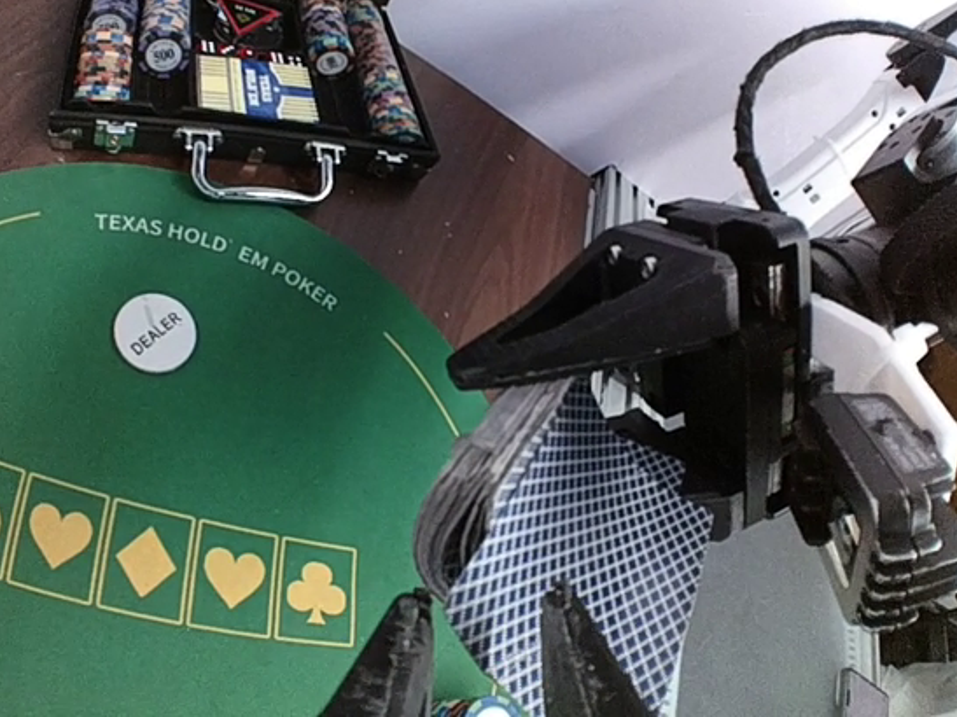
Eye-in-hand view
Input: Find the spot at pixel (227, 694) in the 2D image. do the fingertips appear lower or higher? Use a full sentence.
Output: In the 2D image, the fingertips appear higher than the spot at pixel (227, 694).
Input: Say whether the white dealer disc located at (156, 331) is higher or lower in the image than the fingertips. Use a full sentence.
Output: In the image, the white dealer disc located at (156, 331) appears higher than the fingertips.
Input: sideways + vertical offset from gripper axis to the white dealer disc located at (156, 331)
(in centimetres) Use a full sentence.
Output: The in-plane displacement from the gripper axis to the white dealer disc located at (156, 331) amounts to 18.3 cm left and 4.4 cm down.
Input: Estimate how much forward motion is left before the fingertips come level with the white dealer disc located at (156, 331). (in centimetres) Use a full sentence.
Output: The gripper's remaining advance to be level with the white dealer disc located at (156, 331) is 19.4 cm.
